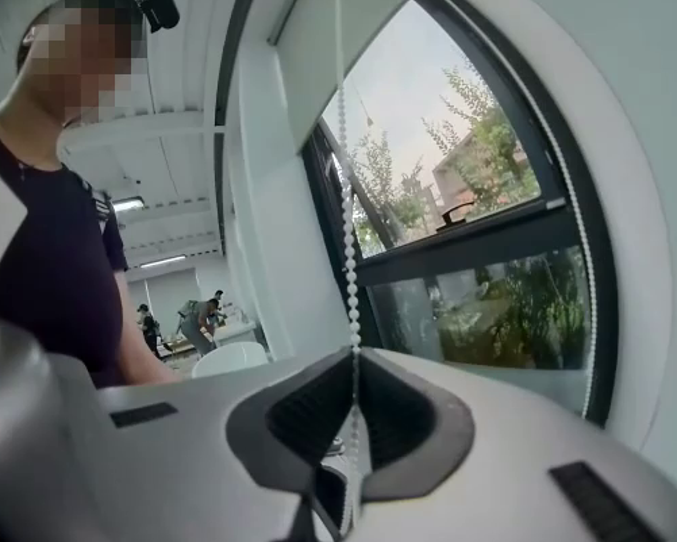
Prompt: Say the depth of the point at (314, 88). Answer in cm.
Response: 59.5 cm

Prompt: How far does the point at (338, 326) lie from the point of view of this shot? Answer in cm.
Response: 77.5 cm

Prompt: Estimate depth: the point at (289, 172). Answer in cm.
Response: 76.3 cm

